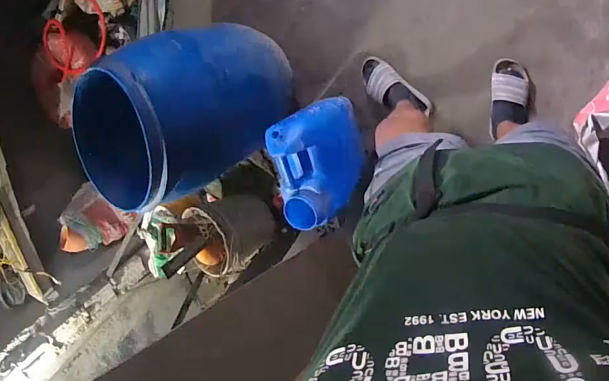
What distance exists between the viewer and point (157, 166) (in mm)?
929

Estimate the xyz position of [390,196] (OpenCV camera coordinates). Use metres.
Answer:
(0.116, 0.008, 0.533)

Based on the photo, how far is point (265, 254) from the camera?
1.770 meters

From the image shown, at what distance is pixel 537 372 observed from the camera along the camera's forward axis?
19.9 cm

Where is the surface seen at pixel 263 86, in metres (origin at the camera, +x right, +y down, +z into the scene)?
(-0.142, -0.325, 1.258)

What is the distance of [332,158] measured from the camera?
3.898 feet

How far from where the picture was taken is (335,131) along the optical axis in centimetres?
121.7

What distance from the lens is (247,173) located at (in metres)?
1.705

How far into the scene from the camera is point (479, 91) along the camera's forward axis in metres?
1.182

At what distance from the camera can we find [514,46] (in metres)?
1.060

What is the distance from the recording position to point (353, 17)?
1.276 metres

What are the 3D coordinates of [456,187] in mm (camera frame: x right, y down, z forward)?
(175, -2, 440)
